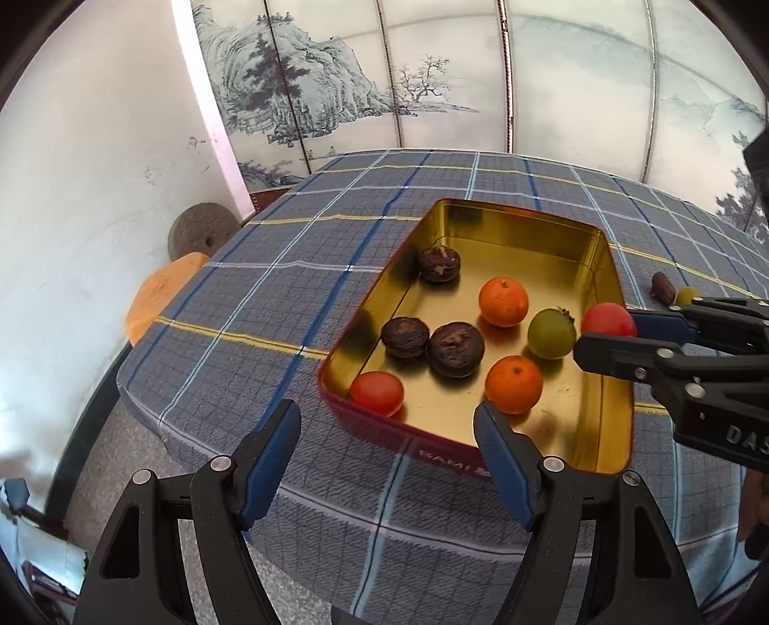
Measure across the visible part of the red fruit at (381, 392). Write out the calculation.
Real span ~ 3.2 cm
Edge pixels: (355, 379), (402, 403)
Span in pixels = sqrt((402 - 355)**2 + (403 - 379)**2) = 53 px
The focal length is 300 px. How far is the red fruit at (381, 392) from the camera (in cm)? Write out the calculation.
Depth = focal length * real span / span in pixels = 300 * 3.2 / 53 = 18.1 cm
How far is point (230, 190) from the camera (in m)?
1.492
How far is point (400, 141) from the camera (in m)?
1.073
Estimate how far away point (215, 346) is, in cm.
25.8
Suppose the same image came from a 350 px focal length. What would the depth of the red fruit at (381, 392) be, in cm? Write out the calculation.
Depth = focal length * real span / span in pixels = 350 * 3.2 / 53 = 21.1 cm
